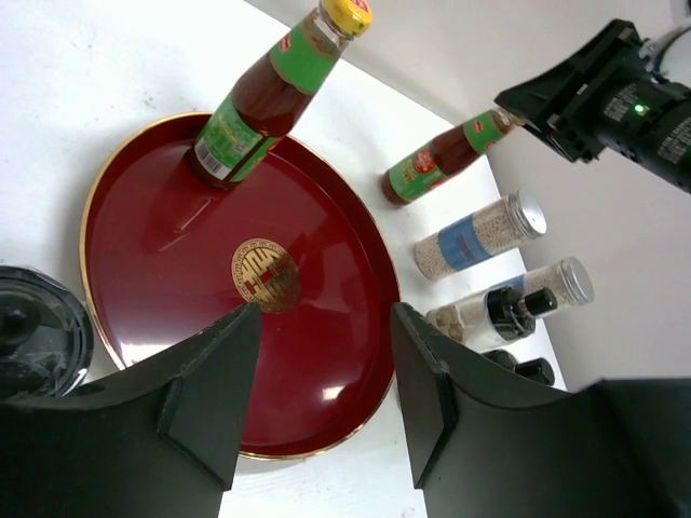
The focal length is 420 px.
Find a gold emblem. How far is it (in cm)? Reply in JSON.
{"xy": [265, 270], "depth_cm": 37.4}
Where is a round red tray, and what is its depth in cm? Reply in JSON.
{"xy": [178, 248], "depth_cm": 32.5}
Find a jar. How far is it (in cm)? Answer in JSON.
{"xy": [510, 221], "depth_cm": 45.3}
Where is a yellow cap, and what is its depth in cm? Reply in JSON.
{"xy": [353, 16], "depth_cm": 24.8}
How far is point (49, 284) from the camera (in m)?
0.167
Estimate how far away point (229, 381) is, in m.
0.111
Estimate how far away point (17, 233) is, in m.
0.261
